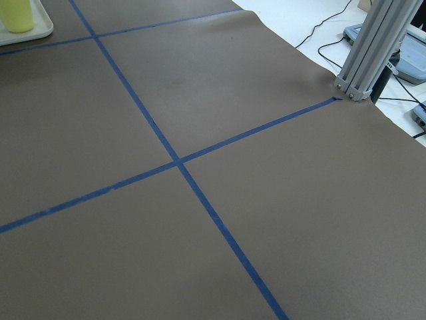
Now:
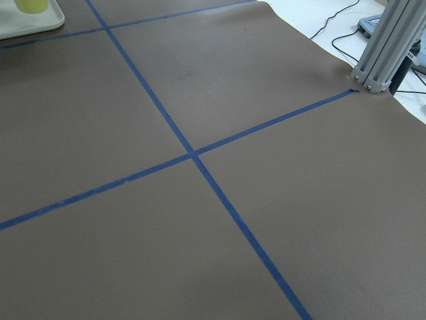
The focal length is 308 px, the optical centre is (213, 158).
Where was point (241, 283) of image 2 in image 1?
[223, 288]
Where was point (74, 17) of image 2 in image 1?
[63, 25]
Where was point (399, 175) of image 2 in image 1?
[378, 181]
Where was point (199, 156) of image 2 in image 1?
[184, 164]
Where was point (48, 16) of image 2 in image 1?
[36, 24]
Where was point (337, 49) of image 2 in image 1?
[323, 57]
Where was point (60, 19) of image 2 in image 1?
[48, 27]
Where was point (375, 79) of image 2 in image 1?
[356, 88]
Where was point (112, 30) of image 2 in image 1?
[100, 38]
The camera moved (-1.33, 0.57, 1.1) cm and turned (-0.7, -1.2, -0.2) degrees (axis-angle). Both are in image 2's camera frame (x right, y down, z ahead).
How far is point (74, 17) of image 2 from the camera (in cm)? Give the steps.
Match in image 1: (63, 25)
Lens distortion: small
Corrected for the turn = (63, 25) rotated by (0.7, 1.2, 0.2) degrees = (71, 21)
Parallax in y = 21 − 17 = 4 px, too small to triangulate
Estimated depth ≈ 68.2 cm
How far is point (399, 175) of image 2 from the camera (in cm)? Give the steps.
Match in image 1: (378, 181)
Lens distortion: small
Corrected for the turn = (378, 181) rotated by (0.7, 1.2, 0.2) degrees = (386, 178)
Parallax in x = 386 − 399 = -13 px
Pixels from centre = 386 − 213 = 173 px
Depth = (focal length × move right − pixels from centre × move ahead) / parallax = (308 × (-1.33) − 173 × 1.1) / (-13) = (-409.64 − 190.3) / (-13) = -599.94 / (-13) = 46.1 cm
